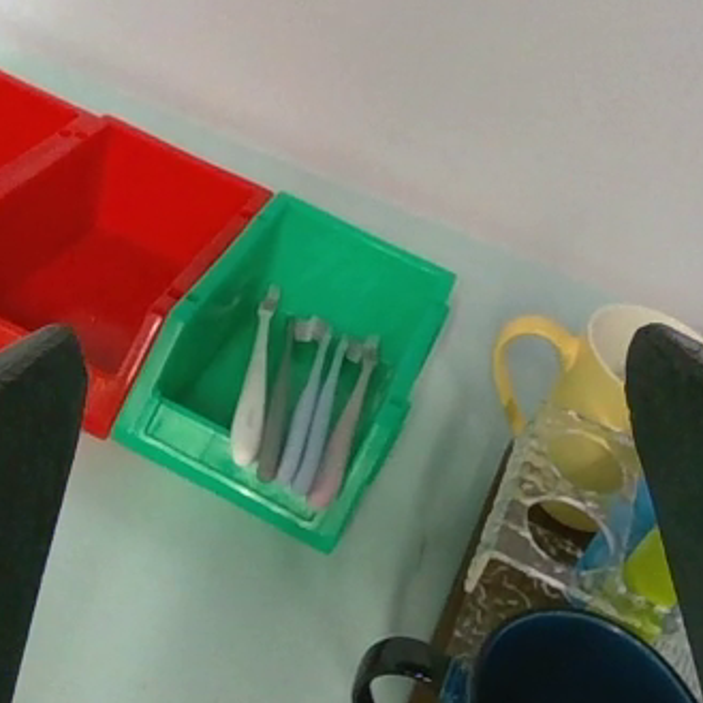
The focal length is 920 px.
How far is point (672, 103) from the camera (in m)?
0.66
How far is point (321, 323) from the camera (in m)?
0.57
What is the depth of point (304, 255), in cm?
56.2
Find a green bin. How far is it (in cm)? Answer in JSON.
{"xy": [355, 280], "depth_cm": 56.1}
